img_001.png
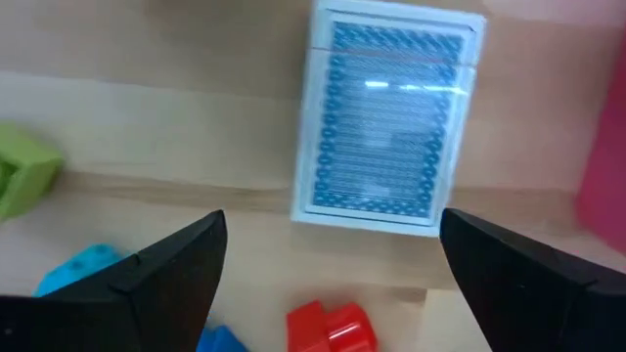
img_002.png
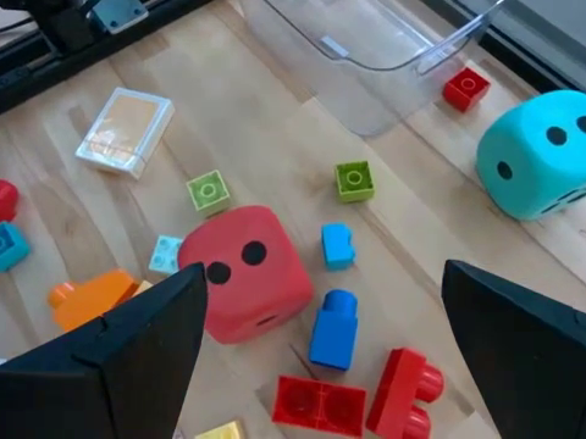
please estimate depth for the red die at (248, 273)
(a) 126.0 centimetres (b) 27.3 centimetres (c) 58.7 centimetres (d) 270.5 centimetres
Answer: (b)
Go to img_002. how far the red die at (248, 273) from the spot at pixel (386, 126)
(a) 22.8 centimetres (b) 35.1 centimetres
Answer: (a)
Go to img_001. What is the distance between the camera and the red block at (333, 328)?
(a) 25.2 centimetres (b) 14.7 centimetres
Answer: (b)
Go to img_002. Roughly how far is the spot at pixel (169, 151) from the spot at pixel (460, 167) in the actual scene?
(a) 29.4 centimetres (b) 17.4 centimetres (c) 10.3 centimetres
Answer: (a)
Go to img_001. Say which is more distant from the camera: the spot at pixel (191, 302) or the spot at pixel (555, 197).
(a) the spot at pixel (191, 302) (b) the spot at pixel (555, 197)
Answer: (b)
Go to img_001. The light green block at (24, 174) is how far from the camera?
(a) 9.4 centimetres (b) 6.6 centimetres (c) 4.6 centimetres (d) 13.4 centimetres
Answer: (d)
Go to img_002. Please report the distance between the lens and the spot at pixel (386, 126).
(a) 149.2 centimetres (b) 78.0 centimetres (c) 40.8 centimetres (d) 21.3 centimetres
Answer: (c)
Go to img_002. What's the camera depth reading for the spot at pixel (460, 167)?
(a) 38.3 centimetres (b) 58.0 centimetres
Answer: (a)
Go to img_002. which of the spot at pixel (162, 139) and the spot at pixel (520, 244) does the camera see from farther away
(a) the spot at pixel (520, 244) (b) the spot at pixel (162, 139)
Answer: (b)
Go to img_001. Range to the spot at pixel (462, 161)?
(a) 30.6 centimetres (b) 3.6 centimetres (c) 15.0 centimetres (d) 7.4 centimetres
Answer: (c)
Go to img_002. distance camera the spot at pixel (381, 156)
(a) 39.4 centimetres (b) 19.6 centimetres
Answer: (a)
